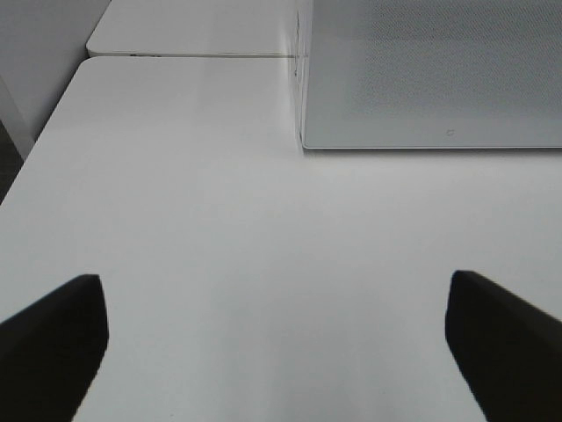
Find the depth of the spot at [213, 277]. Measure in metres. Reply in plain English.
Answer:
About 0.425 m.
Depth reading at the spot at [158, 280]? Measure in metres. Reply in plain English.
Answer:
The spot at [158, 280] sits about 0.423 m away.
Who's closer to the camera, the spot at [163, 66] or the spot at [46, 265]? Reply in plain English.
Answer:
It's the spot at [46, 265].
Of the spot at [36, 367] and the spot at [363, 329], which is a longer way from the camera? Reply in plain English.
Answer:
Probably the spot at [363, 329].
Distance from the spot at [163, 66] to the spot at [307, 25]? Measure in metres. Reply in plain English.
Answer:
They're about 0.324 m apart.
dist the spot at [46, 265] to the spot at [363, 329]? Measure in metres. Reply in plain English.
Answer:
Straight line: 0.315 m.
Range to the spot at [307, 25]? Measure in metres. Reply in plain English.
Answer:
Maybe 0.434 m.
